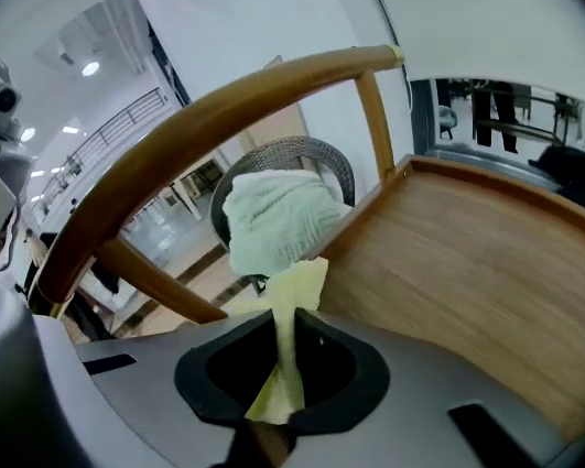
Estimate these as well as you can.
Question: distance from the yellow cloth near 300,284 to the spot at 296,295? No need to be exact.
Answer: 9 millimetres

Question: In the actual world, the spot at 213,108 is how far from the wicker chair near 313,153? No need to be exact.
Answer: 613 millimetres

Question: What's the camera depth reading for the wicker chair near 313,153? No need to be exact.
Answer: 606 millimetres

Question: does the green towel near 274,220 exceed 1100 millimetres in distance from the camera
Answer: no

